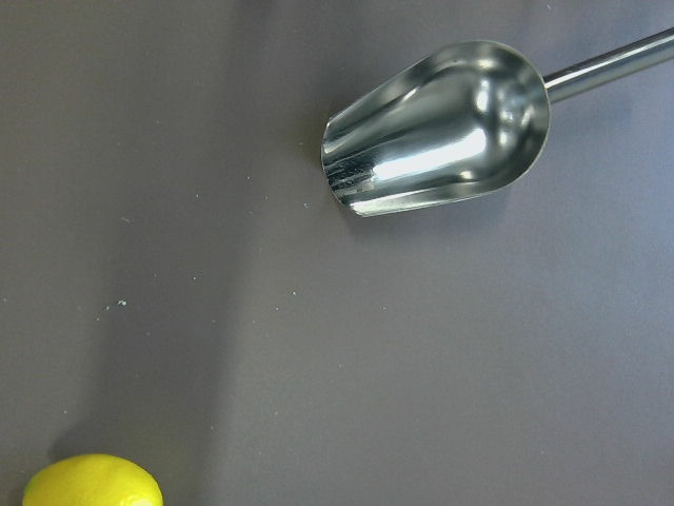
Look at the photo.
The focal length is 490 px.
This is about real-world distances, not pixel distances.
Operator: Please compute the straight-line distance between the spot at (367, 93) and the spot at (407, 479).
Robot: about 28.1 centimeters
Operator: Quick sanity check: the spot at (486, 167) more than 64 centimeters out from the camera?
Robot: no
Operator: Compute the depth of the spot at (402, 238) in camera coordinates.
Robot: about 35.1 centimeters
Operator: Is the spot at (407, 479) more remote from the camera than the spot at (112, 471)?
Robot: yes
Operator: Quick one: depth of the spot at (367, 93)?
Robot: about 34.6 centimeters
